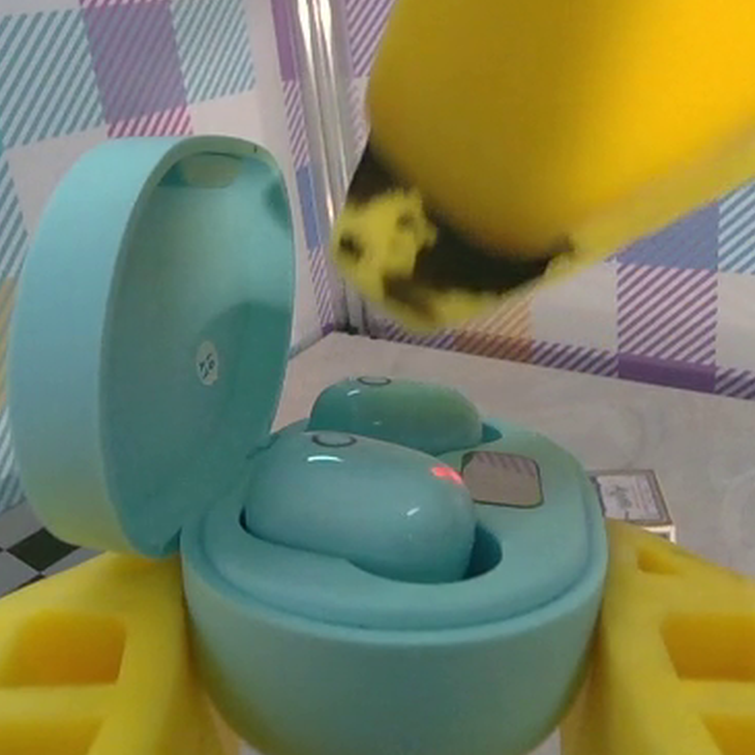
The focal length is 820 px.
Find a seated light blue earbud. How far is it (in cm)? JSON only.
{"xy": [365, 501], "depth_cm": 6.6}
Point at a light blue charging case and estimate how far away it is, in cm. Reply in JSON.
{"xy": [152, 319], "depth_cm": 7.7}
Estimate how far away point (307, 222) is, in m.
0.854
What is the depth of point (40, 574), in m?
0.452
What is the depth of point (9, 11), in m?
0.561
